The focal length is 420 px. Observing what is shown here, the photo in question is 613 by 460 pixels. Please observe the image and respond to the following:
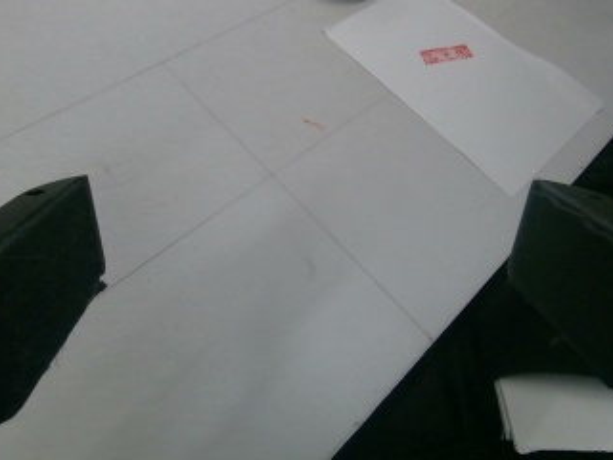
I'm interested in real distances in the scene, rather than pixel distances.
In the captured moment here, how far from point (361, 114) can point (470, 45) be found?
0.350 ft

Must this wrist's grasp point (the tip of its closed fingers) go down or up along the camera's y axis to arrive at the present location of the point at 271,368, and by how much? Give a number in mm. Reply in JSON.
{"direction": "down", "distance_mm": 61}

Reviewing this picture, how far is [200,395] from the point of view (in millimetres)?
157

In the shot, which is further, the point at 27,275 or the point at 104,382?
the point at 104,382

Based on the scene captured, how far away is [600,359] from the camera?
0.244 ft

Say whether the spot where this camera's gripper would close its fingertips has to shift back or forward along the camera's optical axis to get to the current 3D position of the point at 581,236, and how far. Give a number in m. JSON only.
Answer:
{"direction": "back", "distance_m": 0.031}

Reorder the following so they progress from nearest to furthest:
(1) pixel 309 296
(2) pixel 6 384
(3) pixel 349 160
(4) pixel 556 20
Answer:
(2) pixel 6 384 → (1) pixel 309 296 → (3) pixel 349 160 → (4) pixel 556 20

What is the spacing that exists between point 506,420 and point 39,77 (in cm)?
29.6

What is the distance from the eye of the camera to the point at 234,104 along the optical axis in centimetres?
22.2

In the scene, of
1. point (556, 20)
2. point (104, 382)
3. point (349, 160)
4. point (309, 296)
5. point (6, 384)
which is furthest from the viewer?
point (556, 20)

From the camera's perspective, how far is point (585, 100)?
0.925 feet

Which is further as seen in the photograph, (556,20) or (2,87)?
(556,20)

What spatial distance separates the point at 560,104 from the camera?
0.276 m

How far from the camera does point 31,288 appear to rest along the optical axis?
0.215ft

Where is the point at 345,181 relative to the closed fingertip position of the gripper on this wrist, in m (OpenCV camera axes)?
(0.023, -0.020, 0.108)

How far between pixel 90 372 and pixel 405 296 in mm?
136

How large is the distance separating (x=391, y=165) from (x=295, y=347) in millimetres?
110

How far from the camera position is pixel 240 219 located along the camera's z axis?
0.634 feet

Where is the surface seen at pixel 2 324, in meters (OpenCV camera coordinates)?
(-0.046, 0.014, 0.060)

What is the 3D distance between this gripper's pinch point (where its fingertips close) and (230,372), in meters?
0.087

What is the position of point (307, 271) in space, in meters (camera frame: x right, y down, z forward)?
(0.000, 0.019, 0.190)

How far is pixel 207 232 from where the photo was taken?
18.7 centimetres

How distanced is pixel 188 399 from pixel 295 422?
42mm

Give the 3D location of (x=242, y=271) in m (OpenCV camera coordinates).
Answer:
(-0.029, 0.018, 0.183)

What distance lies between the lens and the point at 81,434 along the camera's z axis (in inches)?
5.63

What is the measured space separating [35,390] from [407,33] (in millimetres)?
281

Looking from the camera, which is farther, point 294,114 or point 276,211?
point 294,114
